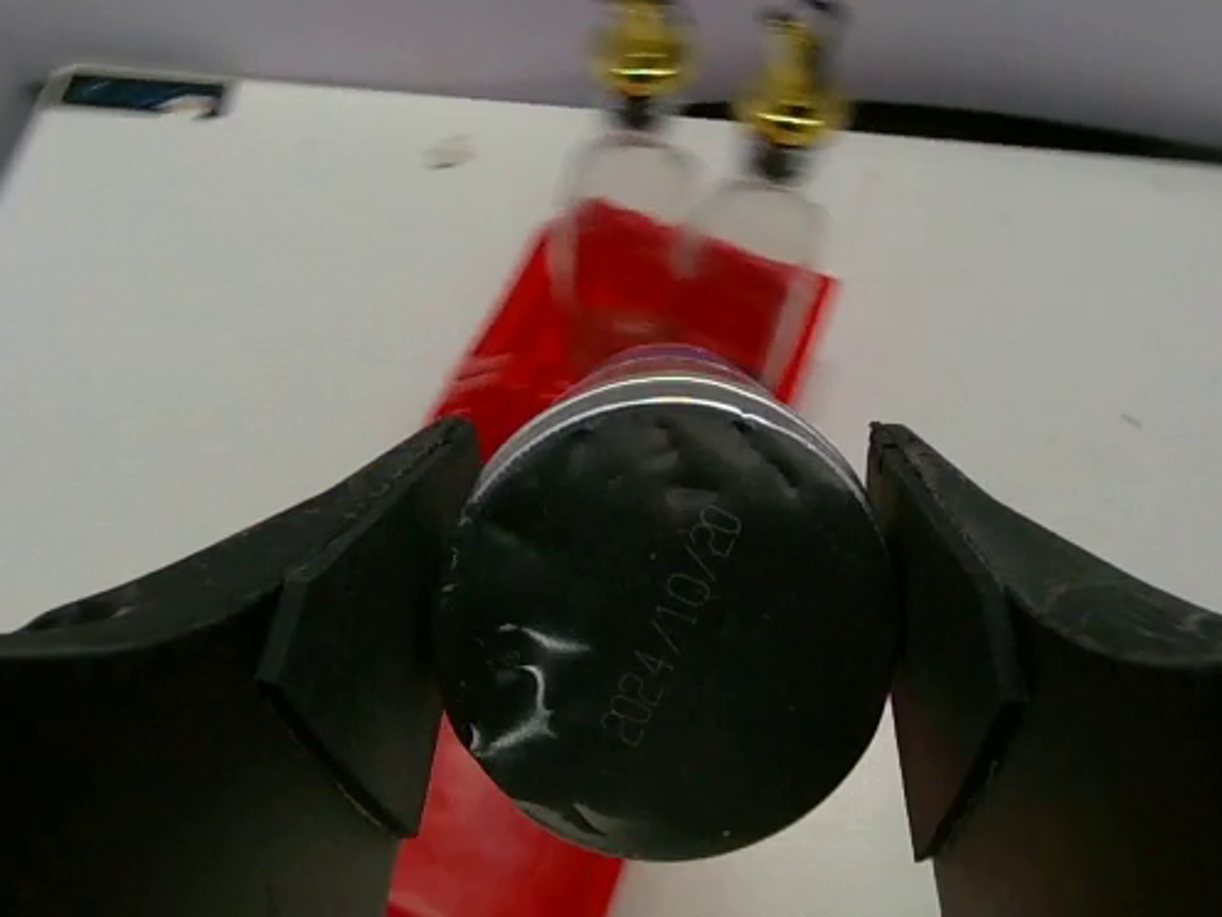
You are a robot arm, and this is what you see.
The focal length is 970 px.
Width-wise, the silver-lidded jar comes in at 57 millimeters.
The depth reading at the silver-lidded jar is 113 millimeters.
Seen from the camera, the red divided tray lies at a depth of 398 millimeters.
